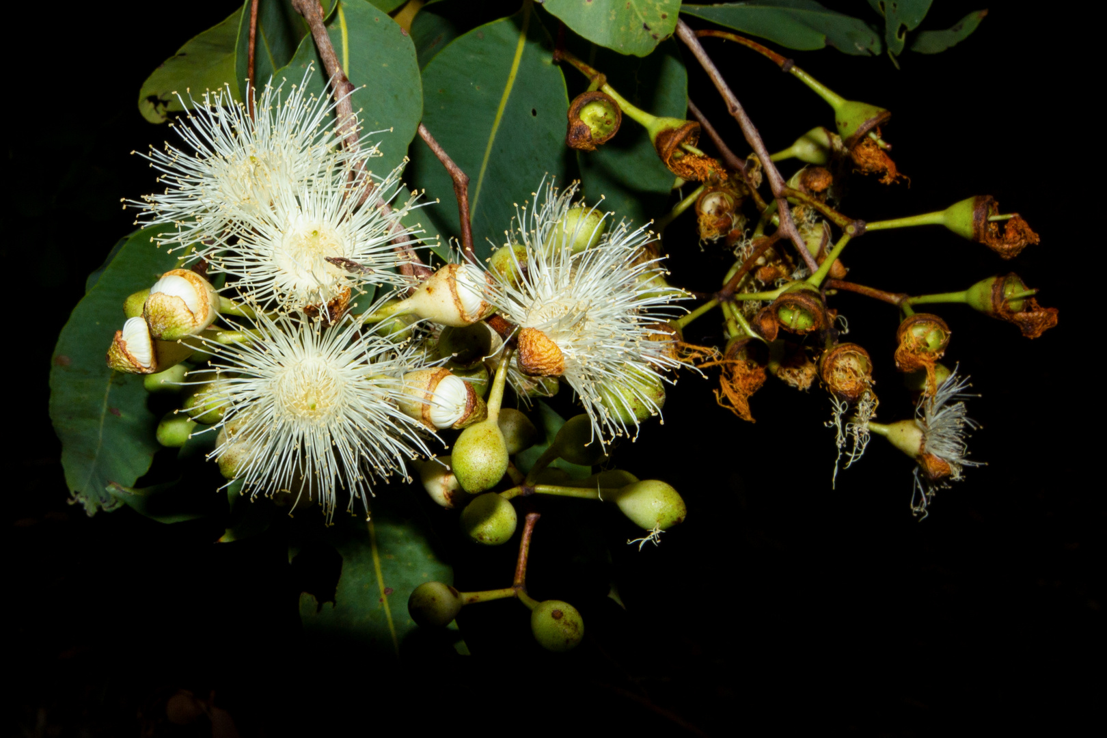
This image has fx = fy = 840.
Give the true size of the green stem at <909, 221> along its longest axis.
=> Estimated 0.5 inches.
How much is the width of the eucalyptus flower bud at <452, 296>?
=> Looks like 0.3 inches.
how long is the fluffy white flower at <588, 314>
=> Around 1.5 inches, longest side.
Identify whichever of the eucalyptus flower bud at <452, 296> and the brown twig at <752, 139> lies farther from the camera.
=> The brown twig is farther.
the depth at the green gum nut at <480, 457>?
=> 4.2 inches, roughly.
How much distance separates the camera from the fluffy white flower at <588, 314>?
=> Depth: 4.9 inches.
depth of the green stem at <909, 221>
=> Somewhere near 5.0 inches.
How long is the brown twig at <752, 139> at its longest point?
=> 1.8 inches, roughly.
